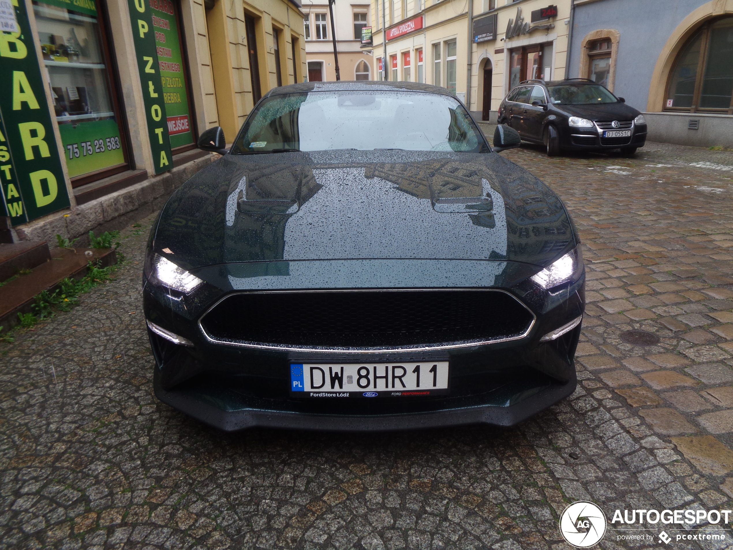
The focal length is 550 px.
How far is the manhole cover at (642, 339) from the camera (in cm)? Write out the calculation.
Opposite edges: (619, 336), (659, 339)
True span ≈ 23.3 cm
Span in pixels = √((659 − 619)² + (339 − 336)²) = 40 px
Depth = focal length × true span / span in pixels = 550 × 23.3 / 40 = 320.4 cm
